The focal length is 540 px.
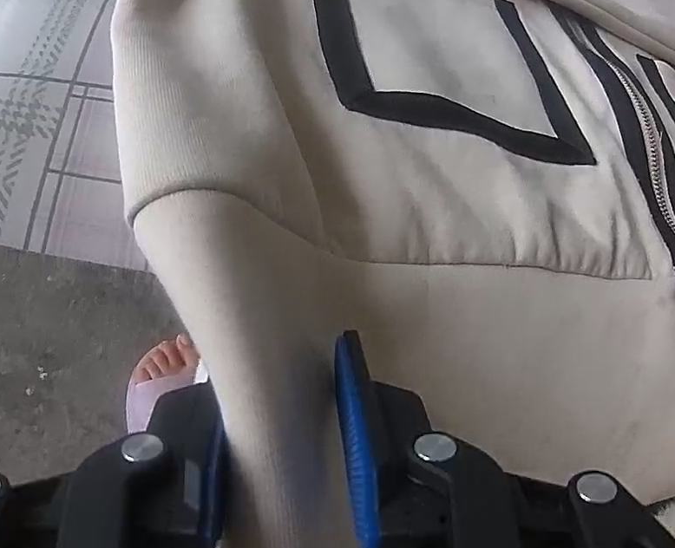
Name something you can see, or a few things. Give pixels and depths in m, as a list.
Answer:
- jacket [443, 151]: 0.177 m
- shiny metal zip [666, 209]: 0.217 m

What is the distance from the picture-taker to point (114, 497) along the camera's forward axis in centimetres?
6.5

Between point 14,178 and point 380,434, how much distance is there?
11.5 centimetres

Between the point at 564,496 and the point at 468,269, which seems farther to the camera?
the point at 468,269

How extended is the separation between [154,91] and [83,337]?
513 millimetres

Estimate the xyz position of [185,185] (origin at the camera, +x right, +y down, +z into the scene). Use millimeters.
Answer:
(-35, -20, 117)

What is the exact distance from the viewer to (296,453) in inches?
3.80

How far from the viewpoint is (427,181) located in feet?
0.546

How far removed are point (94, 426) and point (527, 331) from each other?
510mm

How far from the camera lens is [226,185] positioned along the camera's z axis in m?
0.121

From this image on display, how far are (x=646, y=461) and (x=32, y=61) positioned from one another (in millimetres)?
248

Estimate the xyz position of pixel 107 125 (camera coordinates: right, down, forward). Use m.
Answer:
(-0.068, -0.043, 0.143)

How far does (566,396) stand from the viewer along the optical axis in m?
0.153

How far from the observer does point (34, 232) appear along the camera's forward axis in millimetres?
121

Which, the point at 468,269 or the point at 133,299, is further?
the point at 133,299

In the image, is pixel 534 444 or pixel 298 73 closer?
pixel 534 444

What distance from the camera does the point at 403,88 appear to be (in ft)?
0.609

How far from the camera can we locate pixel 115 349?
57.4 centimetres
